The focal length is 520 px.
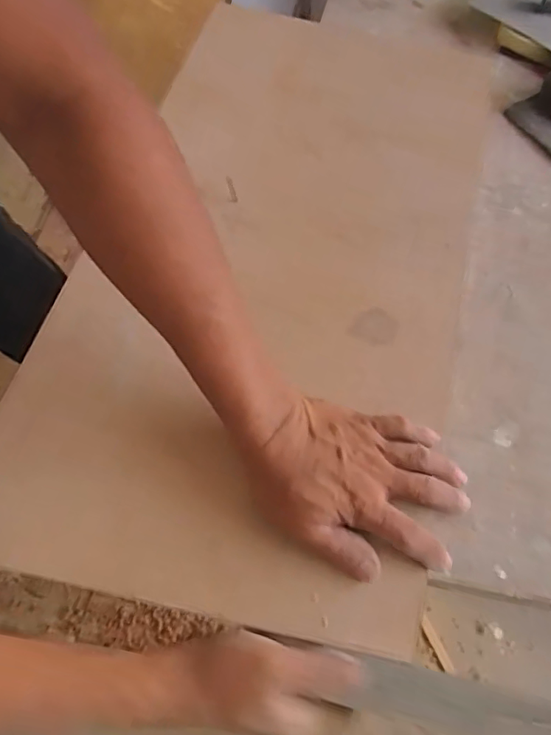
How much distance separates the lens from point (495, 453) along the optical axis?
0.452m

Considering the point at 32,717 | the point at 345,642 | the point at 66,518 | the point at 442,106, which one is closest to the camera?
the point at 32,717

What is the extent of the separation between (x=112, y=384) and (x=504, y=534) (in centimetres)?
35.3

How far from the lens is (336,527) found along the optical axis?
0.392 m

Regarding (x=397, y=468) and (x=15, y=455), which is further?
(x=15, y=455)

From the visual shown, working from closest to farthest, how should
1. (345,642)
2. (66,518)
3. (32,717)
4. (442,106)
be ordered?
(32,717) < (345,642) < (66,518) < (442,106)

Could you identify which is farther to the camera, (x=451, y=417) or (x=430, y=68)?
(x=430, y=68)

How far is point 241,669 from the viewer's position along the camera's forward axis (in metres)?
0.360

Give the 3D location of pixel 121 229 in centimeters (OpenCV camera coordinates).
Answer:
(-9.0, -8.3, 32.0)

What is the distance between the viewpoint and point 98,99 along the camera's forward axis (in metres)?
0.261

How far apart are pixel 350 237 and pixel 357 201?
0.165ft

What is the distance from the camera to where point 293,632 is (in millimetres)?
387

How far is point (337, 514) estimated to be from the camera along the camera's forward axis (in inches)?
15.08

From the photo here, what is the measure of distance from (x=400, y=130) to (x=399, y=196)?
10.3cm

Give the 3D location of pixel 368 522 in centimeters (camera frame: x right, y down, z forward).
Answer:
(7.0, 11.2, 38.7)

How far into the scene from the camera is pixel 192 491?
43.2 cm

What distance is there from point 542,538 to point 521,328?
19.7 cm

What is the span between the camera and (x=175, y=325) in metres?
0.360

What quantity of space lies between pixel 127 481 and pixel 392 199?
37.0cm

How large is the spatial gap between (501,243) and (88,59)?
436 millimetres

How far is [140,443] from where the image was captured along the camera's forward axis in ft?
1.475

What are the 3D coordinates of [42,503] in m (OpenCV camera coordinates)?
(-0.175, 0.102, 0.434)

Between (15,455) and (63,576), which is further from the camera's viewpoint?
(15,455)
